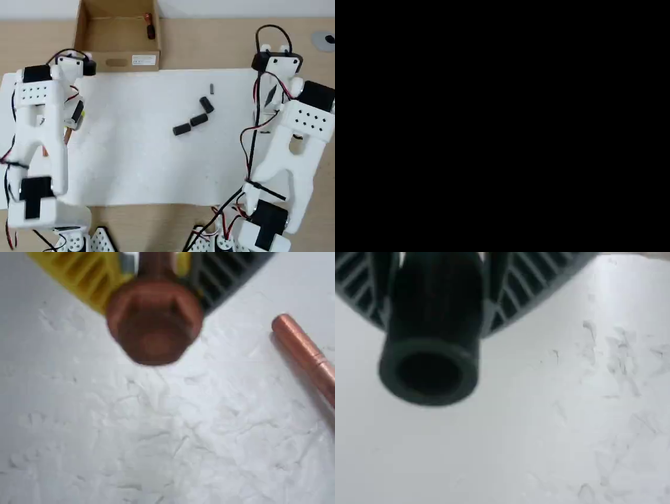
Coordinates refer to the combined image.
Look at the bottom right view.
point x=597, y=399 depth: 255mm
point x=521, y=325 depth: 233mm
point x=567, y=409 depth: 258mm
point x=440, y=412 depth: 258mm
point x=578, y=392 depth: 253mm
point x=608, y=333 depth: 236mm
